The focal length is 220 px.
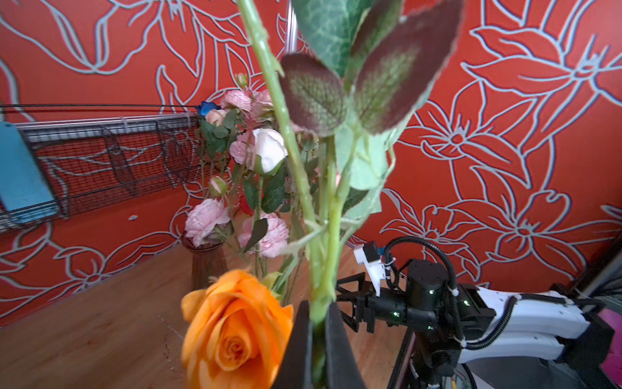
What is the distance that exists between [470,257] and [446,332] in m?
0.373

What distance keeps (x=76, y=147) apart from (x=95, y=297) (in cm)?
35.4

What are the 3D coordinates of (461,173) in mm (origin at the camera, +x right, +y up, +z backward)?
(420, 36, -629)

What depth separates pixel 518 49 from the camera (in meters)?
0.493

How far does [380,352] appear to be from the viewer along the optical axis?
0.538 m

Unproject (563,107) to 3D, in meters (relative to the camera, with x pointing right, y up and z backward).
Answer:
(0.546, 0.164, -0.479)

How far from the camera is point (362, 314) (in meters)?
0.413

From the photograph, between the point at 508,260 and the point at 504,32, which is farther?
the point at 508,260

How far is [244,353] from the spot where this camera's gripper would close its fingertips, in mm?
66

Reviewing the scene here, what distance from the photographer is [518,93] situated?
0.513m

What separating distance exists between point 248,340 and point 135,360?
1.773 feet

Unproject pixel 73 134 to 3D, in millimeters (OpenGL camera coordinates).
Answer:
(-504, 102, -451)

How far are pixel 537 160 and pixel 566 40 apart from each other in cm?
23.7

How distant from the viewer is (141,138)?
1.860 feet

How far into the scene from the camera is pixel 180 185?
2.309ft

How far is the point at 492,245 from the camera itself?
634mm

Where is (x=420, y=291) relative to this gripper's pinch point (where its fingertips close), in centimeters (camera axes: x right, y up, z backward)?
(17.7, -11.3, -27.2)

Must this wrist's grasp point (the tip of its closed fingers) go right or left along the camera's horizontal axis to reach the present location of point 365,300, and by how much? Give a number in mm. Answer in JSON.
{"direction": "right", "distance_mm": 96}

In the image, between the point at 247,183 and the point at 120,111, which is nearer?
the point at 247,183

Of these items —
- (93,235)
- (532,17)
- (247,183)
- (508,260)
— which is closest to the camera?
(247,183)

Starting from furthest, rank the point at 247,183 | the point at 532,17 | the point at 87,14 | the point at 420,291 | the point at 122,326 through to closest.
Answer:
the point at 122,326 → the point at 532,17 → the point at 87,14 → the point at 420,291 → the point at 247,183

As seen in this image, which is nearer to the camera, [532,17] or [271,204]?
[271,204]

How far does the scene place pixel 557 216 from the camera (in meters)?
0.535

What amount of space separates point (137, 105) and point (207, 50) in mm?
241

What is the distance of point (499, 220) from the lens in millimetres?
607

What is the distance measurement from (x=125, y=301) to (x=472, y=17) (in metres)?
1.089

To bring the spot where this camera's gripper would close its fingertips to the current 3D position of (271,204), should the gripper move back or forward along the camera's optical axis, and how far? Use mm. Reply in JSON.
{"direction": "forward", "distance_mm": 228}
